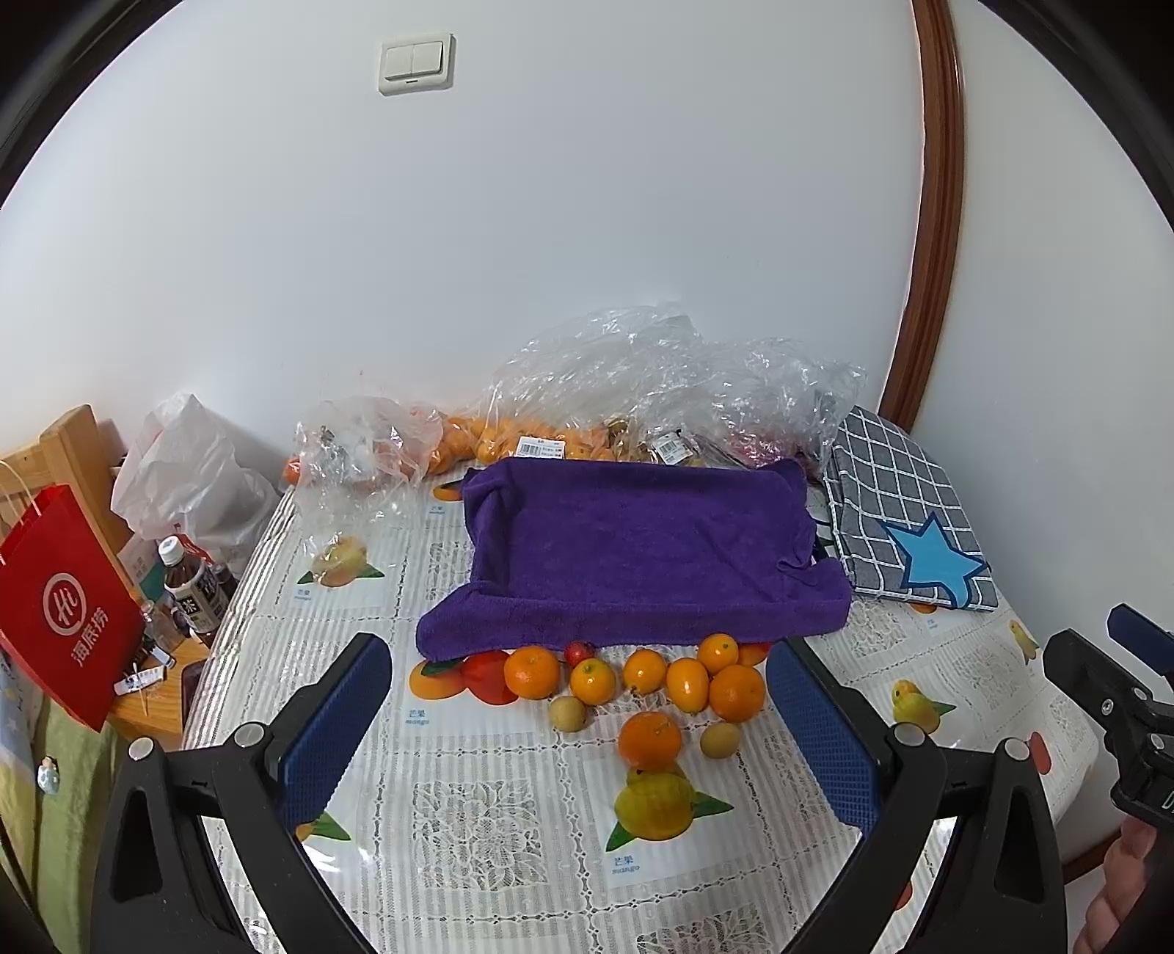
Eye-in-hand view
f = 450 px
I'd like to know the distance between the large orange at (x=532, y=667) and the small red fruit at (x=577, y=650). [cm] They're about 3.8 centimeters apart.
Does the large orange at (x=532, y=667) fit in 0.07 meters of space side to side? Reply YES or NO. YES
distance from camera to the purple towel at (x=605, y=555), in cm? It's about 42.8 centimeters away.
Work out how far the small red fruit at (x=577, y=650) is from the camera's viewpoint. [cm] The depth is 32.0 centimeters.
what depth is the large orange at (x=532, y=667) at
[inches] Around 11.8 inches.
